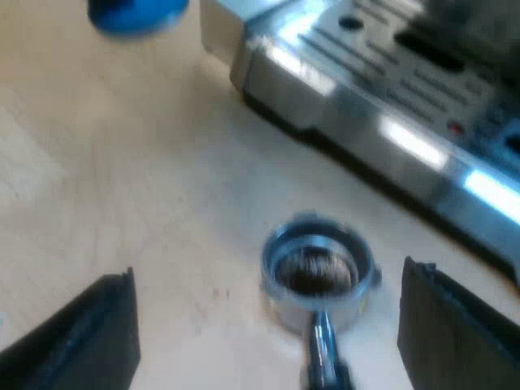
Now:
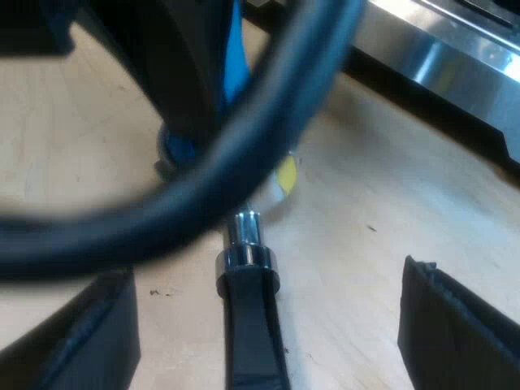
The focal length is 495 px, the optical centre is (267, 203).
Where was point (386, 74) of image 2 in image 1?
[411, 197]
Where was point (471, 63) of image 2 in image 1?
[488, 207]
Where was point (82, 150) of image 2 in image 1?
[147, 261]
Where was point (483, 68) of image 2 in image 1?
[498, 212]
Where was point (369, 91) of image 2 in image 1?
[395, 206]
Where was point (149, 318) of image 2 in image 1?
out of view
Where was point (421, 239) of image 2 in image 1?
hidden
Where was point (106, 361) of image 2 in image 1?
on the gripper
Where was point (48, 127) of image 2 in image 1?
[117, 237]
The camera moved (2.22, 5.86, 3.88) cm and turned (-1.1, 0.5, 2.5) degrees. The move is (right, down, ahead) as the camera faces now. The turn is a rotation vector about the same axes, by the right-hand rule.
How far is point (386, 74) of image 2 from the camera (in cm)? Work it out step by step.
Match in image 1: (411, 197)
Lens distortion: small
With the camera's turn undone = (411, 197) rotated by (1.1, -0.5, -2.5) degrees = (406, 181)
Disparity in y = 181 - 74 = 107 px
Pixels from centre = 181 - 203 = -22 px
Depth = (focal length * move down - pixels from centre * move ahead) / disparity = (495 * 5.86 - (-22) * 3.88) / 107 = (2900.7 - (-85.36)) / 107 = 2986.06 / 107 = 27.9 cm
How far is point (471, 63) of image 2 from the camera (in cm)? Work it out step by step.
Match in image 1: (488, 207)
Lens distortion: small
With the camera's turn undone = (488, 207) rotated by (1.1, -0.5, -2.5) degrees = (483, 188)
Disparity in y = 188 - 63 = 125 px
Pixels from centre = 188 - 203 = -15 px
Depth = (focal length * move down - pixels from centre * move ahead) / disparity = (495 * 5.86 - (-15) * 3.88) / 125 = (2900.7 - (-58.2)) / 125 = 2958.9 / 125 = 23.7 cm
